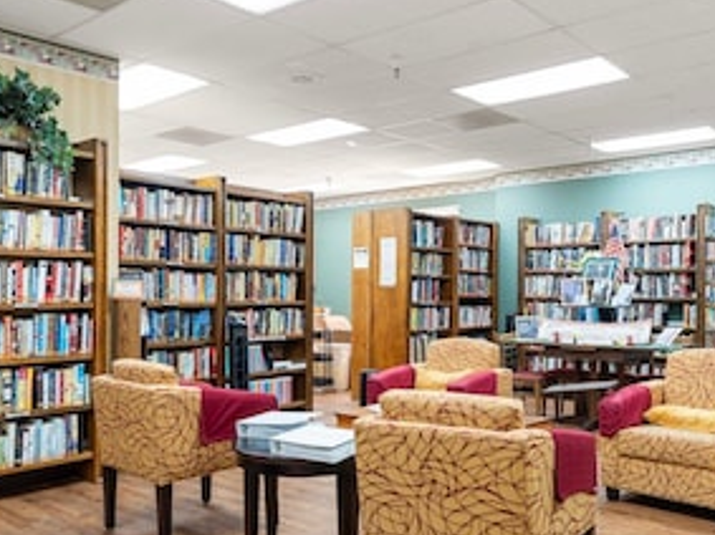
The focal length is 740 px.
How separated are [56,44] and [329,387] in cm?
591

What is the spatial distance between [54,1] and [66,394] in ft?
7.91

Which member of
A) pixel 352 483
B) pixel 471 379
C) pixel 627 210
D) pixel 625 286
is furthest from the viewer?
pixel 627 210

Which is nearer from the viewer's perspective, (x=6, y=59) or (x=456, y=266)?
(x=6, y=59)

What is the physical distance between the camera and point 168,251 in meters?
5.83

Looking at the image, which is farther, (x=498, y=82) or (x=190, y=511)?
(x=498, y=82)

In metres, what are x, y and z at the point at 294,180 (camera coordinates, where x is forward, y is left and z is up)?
(11.05, 0.93, 1.29)

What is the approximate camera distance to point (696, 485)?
4044 millimetres

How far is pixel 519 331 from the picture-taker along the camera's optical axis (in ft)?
23.6

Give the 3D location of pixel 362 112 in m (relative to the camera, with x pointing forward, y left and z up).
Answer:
(6.84, -0.05, 1.42)

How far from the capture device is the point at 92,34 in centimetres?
486

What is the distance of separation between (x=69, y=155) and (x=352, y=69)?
82.7 inches

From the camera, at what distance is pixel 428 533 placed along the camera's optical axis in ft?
8.26

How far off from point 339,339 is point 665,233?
14.4 feet

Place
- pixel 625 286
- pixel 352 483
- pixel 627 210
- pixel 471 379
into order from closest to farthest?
1. pixel 352 483
2. pixel 471 379
3. pixel 625 286
4. pixel 627 210

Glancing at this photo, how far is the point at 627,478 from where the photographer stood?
4.34m

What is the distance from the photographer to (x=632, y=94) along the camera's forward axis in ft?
20.1

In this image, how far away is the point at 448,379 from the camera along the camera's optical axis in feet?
18.7

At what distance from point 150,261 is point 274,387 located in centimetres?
174

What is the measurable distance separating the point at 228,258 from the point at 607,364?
3.97 m

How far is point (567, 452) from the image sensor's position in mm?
2611

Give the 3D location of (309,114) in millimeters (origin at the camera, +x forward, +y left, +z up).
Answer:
(6953, 443, 1421)

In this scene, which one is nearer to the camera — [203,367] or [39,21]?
[39,21]
